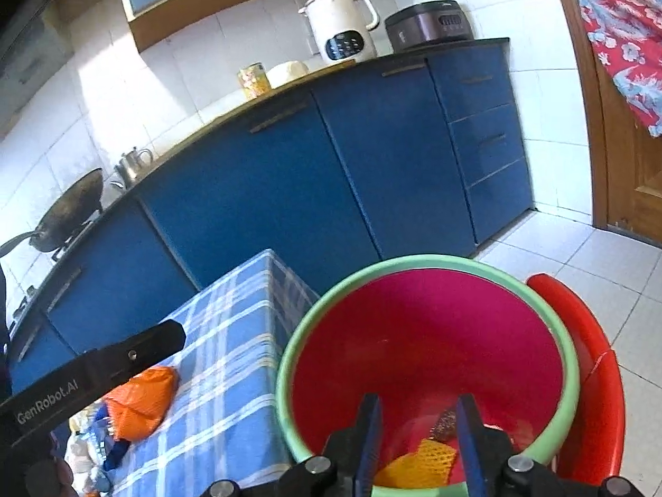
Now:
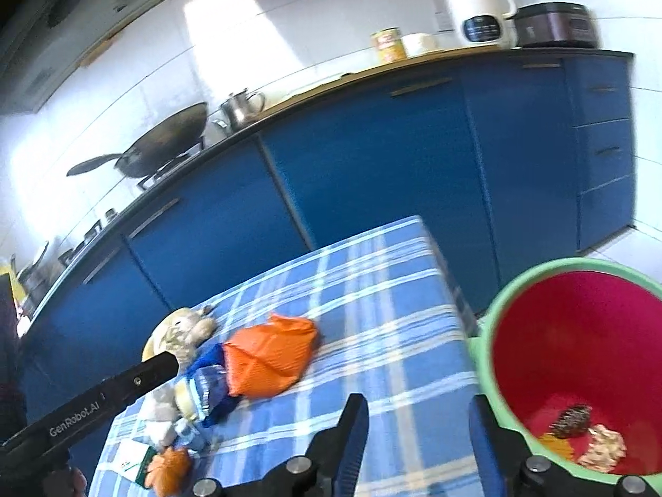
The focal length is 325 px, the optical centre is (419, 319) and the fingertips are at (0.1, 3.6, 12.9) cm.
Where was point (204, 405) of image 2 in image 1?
[102, 453]
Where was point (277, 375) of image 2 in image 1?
[145, 419]
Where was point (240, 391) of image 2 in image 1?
[120, 436]
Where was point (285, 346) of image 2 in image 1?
[146, 393]
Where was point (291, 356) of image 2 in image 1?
[151, 401]
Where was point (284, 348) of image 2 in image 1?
[145, 395]
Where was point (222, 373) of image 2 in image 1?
[110, 423]
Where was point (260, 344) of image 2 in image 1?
[127, 395]
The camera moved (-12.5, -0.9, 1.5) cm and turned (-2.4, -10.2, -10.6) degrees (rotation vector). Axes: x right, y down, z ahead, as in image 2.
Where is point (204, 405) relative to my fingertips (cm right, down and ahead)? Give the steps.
Match in image 1: (102, 453)
Lens distortion: too large to triangulate
Depth: about 25.3 cm
Right of the camera: about -20.6 cm
Down from the camera: about 8.2 cm
From the fingertips = (right, down, depth) - fingertips = (-20.6, 8.2, 25.3) - (0.1, 3.6, 12.9) = (-20.7, 4.6, 12.4) cm
Would closing now pinch that exact spot? no
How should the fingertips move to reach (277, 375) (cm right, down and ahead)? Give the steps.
Match in image 1: (145, 419)
Lens distortion: too large to triangulate
Depth: about 27.8 cm
Right of the camera: about -13.2 cm
Down from the camera: about 5.1 cm
From the fingertips = (right, down, depth) - fingertips = (-13.2, 5.1, 27.8) - (0.1, 3.6, 12.9) = (-13.3, 1.5, 14.9) cm
Would closing now pinch that exact spot? no
